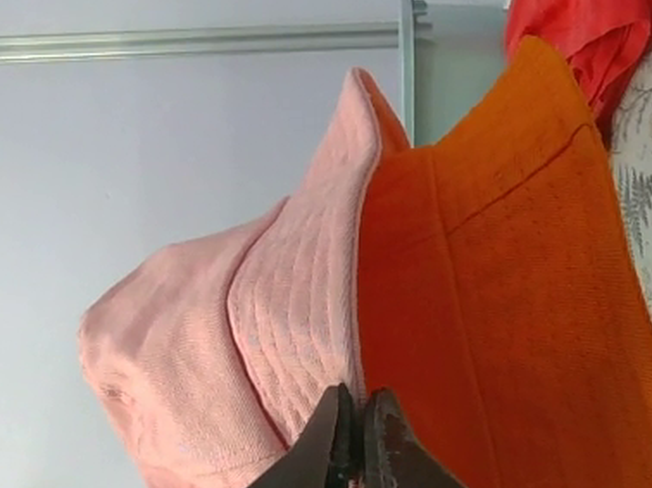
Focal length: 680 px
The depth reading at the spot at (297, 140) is 102.0 cm.
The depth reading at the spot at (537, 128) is 19.3 cm.
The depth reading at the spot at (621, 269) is 17.6 cm.
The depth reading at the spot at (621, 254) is 17.7 cm.
